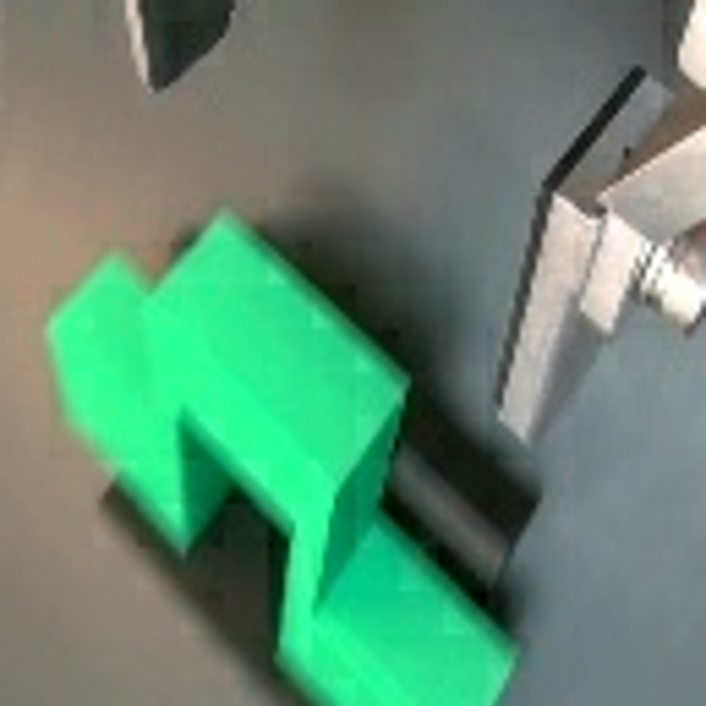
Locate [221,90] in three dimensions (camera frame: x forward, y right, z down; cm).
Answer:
(30.3, -4.7, -7.0)

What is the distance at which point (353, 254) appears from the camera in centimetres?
29.0

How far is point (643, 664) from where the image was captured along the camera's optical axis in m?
0.266

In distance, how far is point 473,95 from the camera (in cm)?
26.9

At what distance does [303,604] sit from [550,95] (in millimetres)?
134

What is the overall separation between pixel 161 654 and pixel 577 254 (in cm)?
26.8

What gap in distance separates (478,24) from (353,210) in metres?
0.060

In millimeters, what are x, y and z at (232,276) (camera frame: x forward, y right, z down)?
(217, -31, -15)

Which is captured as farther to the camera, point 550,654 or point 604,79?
point 550,654

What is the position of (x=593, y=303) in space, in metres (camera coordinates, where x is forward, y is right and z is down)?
(0.117, 0.032, -0.005)

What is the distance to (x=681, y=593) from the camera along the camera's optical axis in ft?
0.852

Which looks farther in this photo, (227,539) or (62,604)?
(62,604)

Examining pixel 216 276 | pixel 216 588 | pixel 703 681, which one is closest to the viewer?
pixel 216 276

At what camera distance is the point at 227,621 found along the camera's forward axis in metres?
0.281

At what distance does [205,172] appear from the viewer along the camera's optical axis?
12.17 inches

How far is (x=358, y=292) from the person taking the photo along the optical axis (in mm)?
291

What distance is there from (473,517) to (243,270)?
3.11 inches

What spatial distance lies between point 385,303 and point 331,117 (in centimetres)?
5.0

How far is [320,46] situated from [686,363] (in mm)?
138

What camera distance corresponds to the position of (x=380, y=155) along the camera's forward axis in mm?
283

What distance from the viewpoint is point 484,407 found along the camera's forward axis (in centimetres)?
27.7

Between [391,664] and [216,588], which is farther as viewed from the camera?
[216,588]

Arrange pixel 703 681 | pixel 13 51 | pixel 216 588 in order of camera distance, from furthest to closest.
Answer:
pixel 13 51
pixel 216 588
pixel 703 681
